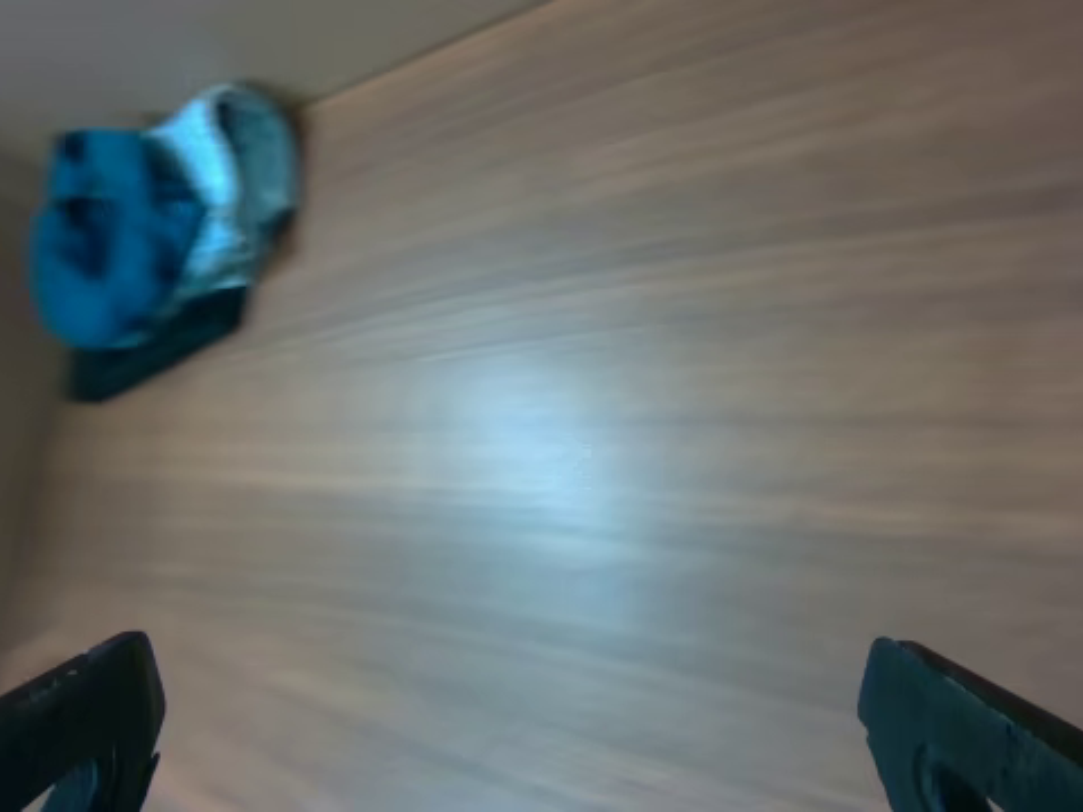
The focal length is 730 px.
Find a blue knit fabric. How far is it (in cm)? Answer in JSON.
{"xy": [116, 226], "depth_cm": 68.3}
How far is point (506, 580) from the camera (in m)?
0.455
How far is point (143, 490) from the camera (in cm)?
73.2
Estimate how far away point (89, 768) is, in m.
0.079
